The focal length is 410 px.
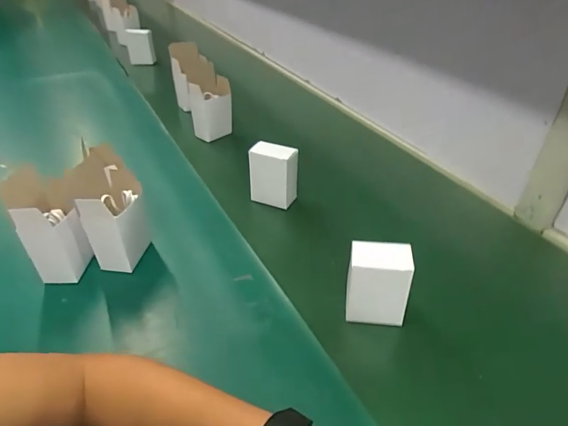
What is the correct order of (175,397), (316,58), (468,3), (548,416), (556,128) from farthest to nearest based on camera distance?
(316,58)
(468,3)
(556,128)
(548,416)
(175,397)

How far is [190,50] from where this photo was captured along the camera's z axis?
2.926ft

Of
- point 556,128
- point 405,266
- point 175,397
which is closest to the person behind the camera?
point 175,397

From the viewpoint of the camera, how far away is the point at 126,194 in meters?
0.512

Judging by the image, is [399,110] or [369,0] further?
[399,110]

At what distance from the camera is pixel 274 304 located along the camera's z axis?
484mm

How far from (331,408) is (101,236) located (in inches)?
12.99

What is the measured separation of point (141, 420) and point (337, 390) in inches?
7.39

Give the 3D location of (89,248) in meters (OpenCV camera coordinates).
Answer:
(-0.244, 0.044, 0.516)

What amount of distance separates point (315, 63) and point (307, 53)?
69 millimetres

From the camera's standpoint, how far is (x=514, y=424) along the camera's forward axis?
481 millimetres

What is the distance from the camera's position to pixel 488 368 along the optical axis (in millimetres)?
505

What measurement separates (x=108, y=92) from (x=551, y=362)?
1.168 metres

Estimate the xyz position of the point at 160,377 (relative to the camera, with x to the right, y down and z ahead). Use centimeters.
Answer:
(-10.1, 13.5, 33.5)

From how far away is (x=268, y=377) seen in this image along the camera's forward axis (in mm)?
427

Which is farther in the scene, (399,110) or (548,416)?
(399,110)

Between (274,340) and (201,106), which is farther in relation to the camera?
(201,106)

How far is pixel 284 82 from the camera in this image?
125.2 centimetres

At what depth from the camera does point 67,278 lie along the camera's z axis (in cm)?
51.4

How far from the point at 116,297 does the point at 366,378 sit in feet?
1.114

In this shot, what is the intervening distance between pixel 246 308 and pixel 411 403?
0.806 ft

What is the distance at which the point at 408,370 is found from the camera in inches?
20.89

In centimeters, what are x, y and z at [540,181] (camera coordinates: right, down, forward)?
(37.8, -4.7, 60.1)
